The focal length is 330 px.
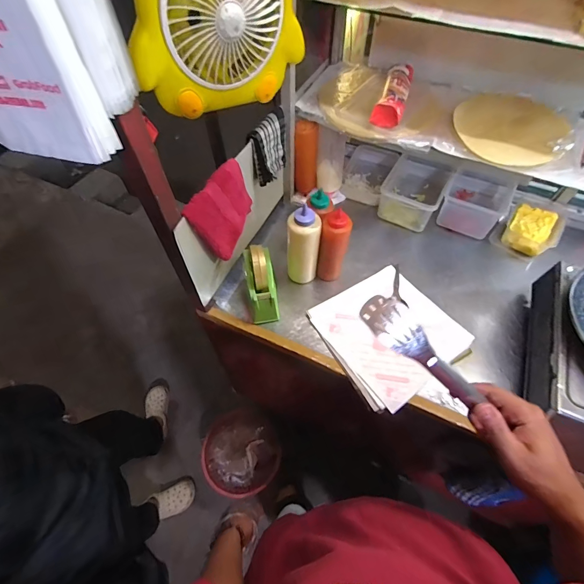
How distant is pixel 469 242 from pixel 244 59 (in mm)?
677

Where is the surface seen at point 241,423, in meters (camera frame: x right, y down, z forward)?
(-0.204, 0.528, 1.318)

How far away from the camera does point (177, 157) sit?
112.1 centimetres

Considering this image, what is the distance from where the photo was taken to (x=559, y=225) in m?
0.81

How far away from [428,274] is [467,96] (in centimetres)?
39.5

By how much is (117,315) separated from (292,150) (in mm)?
1593

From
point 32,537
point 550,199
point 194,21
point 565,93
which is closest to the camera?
point 194,21

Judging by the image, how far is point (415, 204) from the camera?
0.83 metres

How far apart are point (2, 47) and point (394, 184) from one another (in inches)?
34.58

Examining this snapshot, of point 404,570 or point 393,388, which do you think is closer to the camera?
point 404,570

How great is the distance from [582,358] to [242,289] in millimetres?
650

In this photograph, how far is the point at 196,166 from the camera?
1.16 meters

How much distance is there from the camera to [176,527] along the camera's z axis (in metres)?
1.31

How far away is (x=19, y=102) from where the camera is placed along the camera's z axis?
0.28m

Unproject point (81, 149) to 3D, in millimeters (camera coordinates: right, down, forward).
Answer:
(-191, -129, 297)

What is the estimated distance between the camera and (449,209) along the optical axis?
828 millimetres

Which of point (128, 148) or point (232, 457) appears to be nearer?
point (128, 148)

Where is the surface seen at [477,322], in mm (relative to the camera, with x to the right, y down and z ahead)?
(404, 67, 711)

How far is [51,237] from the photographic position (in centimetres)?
215.6

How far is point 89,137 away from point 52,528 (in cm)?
63.5

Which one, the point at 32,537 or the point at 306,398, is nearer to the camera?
the point at 32,537

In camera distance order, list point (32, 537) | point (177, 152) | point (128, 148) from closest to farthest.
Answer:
point (128, 148), point (32, 537), point (177, 152)

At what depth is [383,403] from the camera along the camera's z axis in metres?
0.63
